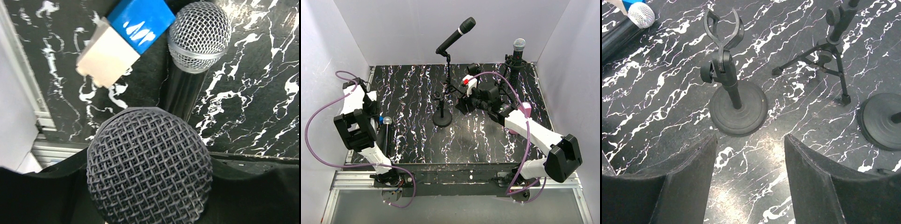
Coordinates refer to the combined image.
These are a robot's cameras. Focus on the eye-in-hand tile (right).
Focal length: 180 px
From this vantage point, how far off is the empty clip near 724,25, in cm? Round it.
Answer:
It's roughly 42 centimeters from the lens.
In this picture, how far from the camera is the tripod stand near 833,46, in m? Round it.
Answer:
Maybe 0.29 meters.
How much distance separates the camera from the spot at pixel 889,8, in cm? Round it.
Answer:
Approximately 41 centimeters.
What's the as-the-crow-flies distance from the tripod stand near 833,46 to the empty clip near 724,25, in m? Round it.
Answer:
Roughly 0.26 meters.
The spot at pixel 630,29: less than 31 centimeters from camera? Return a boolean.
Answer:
false
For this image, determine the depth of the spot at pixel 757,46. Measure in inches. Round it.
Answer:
I'd estimate 16 inches.
